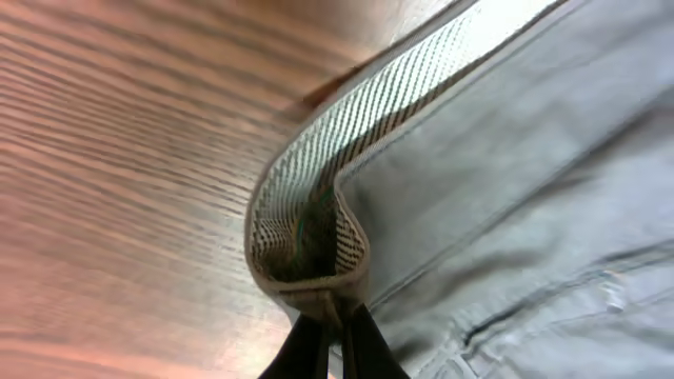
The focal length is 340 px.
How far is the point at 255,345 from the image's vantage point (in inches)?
6.13

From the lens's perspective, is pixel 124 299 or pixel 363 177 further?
pixel 124 299

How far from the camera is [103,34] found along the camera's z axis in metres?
0.100

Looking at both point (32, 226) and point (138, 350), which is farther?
point (138, 350)

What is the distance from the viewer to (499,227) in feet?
0.380

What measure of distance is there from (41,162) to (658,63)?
0.197 meters

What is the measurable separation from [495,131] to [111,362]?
19.5 centimetres

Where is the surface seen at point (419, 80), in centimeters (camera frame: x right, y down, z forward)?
(2.4, -3.2, 10.0)

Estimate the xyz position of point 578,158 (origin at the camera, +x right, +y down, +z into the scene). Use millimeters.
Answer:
(75, -10, 106)

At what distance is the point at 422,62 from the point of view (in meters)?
0.099

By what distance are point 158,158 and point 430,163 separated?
9.1cm

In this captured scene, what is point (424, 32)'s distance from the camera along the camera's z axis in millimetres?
97

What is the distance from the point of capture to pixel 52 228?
0.425 feet

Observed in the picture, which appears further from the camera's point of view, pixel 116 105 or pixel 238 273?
pixel 238 273

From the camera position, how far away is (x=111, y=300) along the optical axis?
145 mm

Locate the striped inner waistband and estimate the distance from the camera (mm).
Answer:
(316, 226), 118 mm

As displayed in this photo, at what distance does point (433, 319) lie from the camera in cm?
13.1

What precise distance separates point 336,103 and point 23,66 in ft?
0.316
